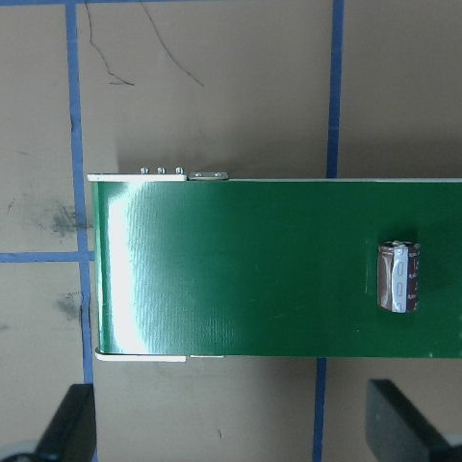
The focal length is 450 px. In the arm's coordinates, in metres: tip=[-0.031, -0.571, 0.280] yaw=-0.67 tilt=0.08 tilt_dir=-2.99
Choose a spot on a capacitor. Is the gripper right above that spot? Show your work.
Capacitor: at (397, 257)
Spot straight below the gripper: (221, 259)
Gap right in the image ≈ 0.137 m
Gap up in the image ≈ 0.006 m
Image right, in the arm's axes = (cos(yaw), sin(yaw)) = (cos(-0.67), sin(-0.67)) = (0.784, -0.621)
Image up, in the arm's axes = (-sin(yaw), cos(yaw)) = (0.621, 0.784)
Move = gap right * image right + gap up * image up = 0.137 * (0.784, -0.621) + 0.006 * (0.621, 0.784) = (0.111, -0.080) m
New position = tip + move = (-0.031, -0.571) + (0.111, -0.080) = (0.080, -0.651) m
Distance to move = sqrt(0.111^2 + (-0.080)^2) = 0.137 m
Lined up (within 0.02 m)? 0.137 >= 0.02, so no
